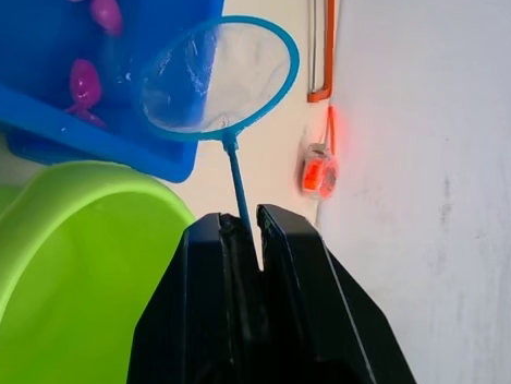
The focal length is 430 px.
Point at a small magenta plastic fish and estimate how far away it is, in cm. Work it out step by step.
Pixel: (85, 86)
Endpoints: (71, 93), (101, 93)
Span in the image = 101 - 71 = 30 px
True span ≈ 1.7 cm
Distance = focal length × true span / span in the image = 430 × 1.7 / 30 = 24.4 cm
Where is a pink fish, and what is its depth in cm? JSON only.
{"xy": [105, 12], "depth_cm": 23.8}
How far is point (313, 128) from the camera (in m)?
0.59
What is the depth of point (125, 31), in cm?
24.8
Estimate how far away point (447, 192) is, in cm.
56.7
